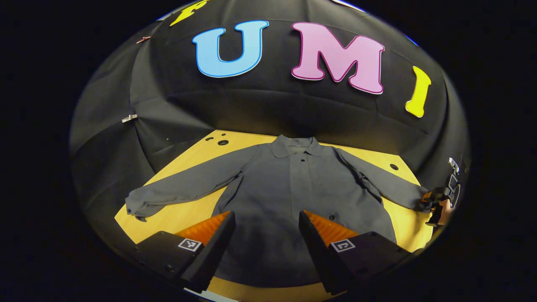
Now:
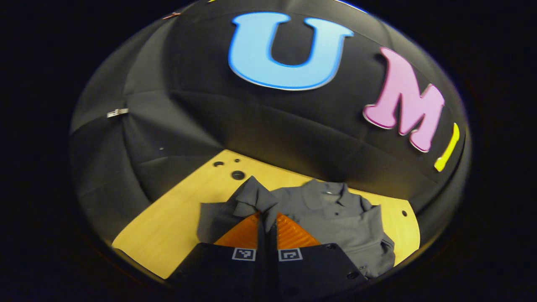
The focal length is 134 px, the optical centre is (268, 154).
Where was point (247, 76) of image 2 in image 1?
[210, 74]
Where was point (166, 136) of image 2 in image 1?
[170, 128]
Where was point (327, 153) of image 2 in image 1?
[281, 111]
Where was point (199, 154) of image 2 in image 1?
[198, 137]
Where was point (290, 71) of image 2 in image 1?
[234, 63]
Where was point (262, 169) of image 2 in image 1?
[243, 137]
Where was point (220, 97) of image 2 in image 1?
[200, 91]
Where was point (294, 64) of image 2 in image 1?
[235, 59]
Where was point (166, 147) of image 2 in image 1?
[171, 137]
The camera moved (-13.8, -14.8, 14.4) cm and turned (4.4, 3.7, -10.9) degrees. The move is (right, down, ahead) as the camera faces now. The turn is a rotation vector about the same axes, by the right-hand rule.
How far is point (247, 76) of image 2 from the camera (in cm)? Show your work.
In image 1: (210, 74)
Lens distortion: too large to triangulate
Depth ≈ 31.1 cm
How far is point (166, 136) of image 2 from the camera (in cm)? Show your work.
In image 1: (170, 128)
Lens distortion: too large to triangulate
Depth ≈ 47.7 cm
